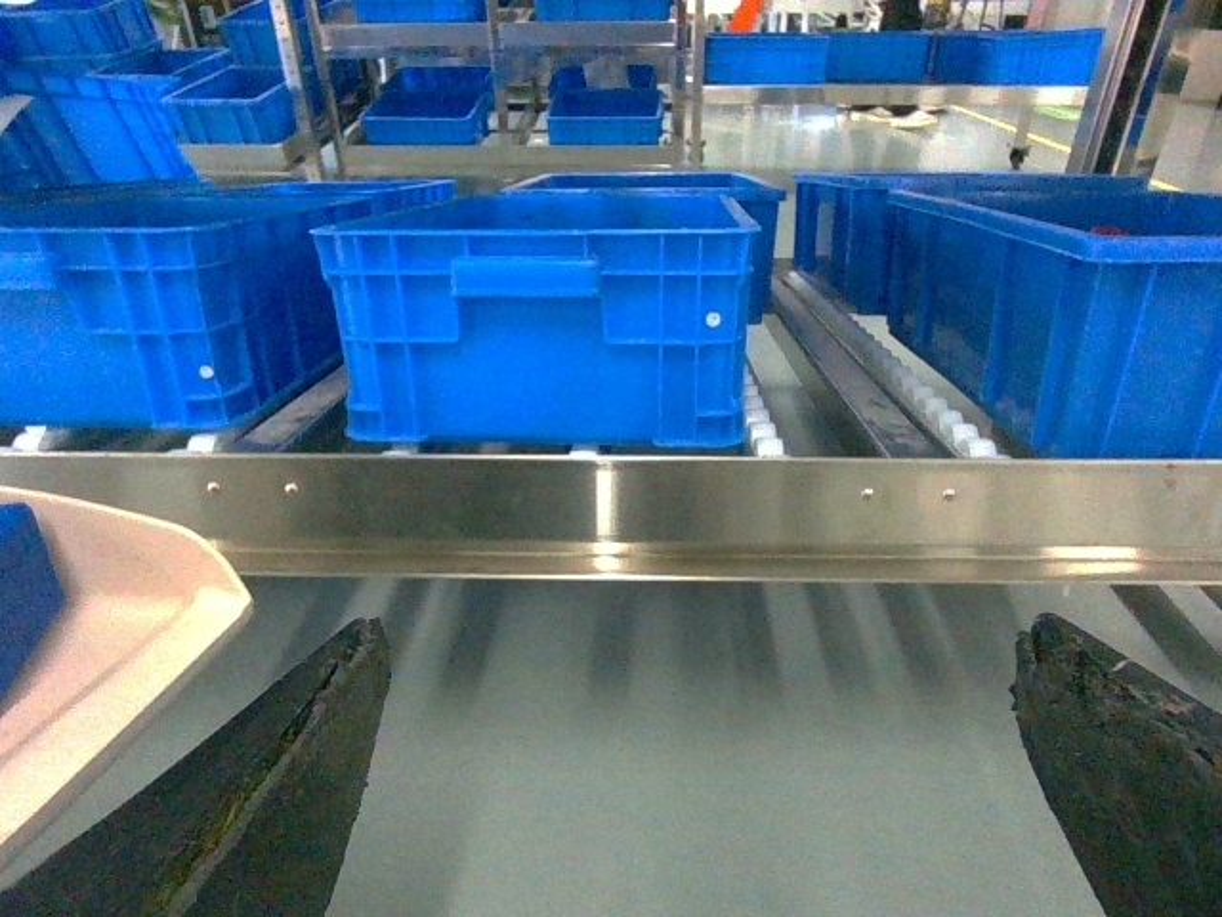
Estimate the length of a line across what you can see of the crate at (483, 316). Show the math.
Real span ≈ 29.9 cm
Edge pixels: (339, 315), (746, 320)
Span in pixels = √((746 - 339)² + (320 - 315)²) = 407 px
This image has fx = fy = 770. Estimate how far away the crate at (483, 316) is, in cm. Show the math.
Distance from the camera = focal length · real span / span in pixels = 770 · 29.9 / 407 = 56.6 cm
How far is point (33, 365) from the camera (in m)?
0.613
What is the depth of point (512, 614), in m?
0.941
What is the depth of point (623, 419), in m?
0.586
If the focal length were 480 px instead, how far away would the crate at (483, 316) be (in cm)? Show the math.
Distance from the camera = focal length · real span / span in pixels = 480 · 29.9 / 407 = 35.3 cm
